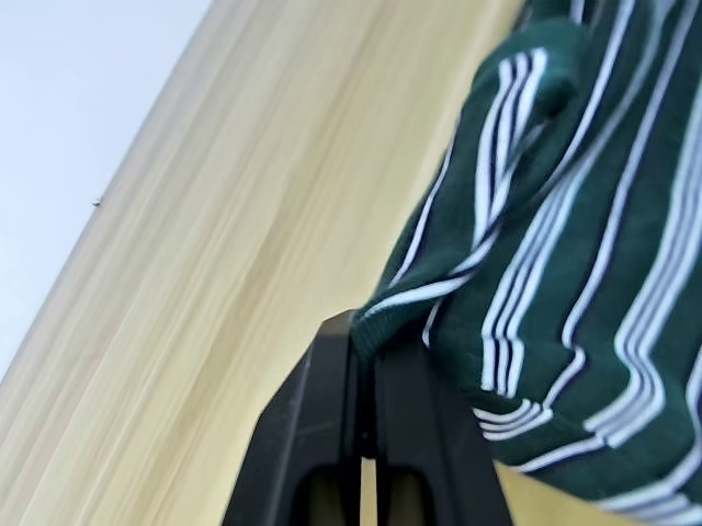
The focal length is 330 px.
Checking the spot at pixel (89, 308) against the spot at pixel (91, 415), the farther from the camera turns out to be the spot at pixel (89, 308).
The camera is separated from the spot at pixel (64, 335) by 47.9 cm.
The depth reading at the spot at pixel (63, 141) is 52.8 cm.
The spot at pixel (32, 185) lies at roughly 51.5 cm from the camera.
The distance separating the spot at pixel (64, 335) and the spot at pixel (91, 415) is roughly 20.4 cm.
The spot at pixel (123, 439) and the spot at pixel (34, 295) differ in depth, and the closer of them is the spot at pixel (123, 439).
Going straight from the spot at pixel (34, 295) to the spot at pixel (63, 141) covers 25.8 cm.
